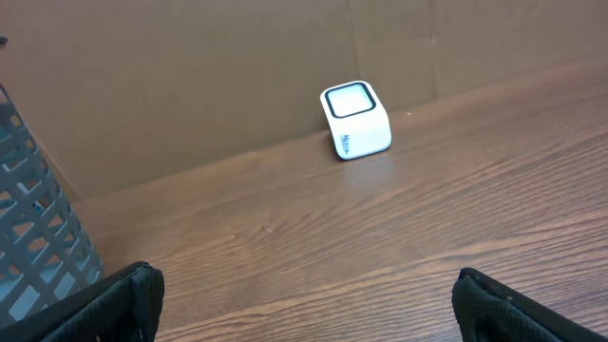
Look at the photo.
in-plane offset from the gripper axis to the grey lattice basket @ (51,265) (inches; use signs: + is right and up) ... -9, -5
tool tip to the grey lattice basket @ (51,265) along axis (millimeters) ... 137
